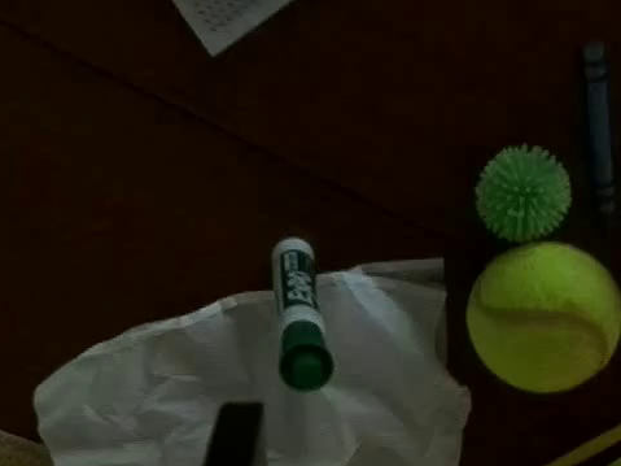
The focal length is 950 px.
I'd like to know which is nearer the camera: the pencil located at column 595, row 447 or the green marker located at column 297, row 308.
The green marker, by the look of it.
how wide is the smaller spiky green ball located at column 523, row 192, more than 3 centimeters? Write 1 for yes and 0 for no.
1
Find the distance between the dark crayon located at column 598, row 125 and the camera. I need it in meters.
The dark crayon located at column 598, row 125 sits about 0.402 meters away.
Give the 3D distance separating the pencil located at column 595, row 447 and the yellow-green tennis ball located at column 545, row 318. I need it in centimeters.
Just about 11.8 centimeters.
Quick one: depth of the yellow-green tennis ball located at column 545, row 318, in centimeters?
Its depth is about 37.7 centimeters.
